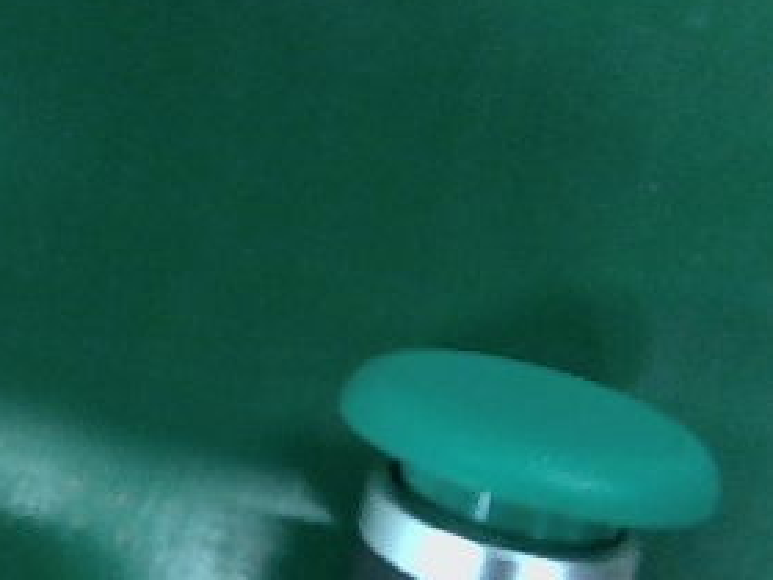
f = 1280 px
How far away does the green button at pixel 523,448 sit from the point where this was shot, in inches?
~4.8 in.

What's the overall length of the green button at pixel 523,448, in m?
~0.038 m.

